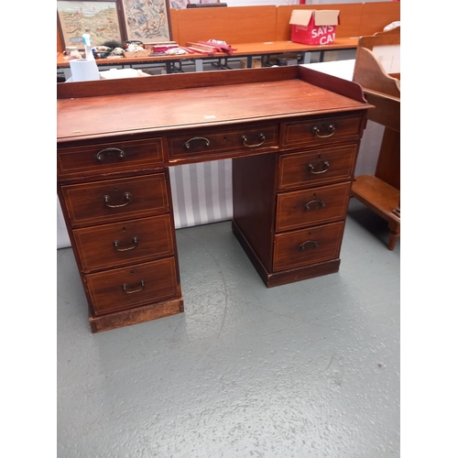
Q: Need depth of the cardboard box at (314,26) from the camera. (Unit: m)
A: roughly 3.54 m
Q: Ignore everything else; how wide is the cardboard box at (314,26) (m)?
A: roughly 0.35 m
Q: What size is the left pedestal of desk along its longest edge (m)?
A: roughly 0.71 m
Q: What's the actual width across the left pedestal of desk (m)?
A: roughly 0.40 m
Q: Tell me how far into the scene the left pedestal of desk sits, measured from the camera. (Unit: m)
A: roughly 1.90 m
